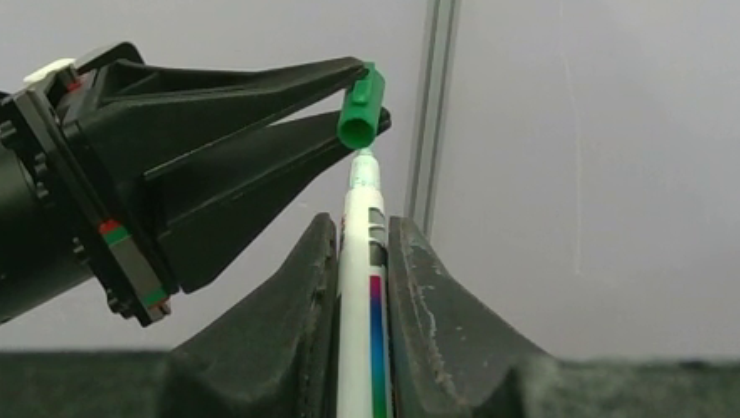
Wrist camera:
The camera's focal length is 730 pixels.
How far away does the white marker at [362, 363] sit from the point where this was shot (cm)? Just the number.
11.0
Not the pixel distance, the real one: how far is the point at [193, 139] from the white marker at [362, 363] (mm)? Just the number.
116
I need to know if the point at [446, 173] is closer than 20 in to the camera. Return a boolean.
False
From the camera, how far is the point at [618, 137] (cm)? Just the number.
81.1
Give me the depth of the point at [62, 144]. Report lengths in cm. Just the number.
20.0
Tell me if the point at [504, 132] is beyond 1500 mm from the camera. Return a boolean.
False
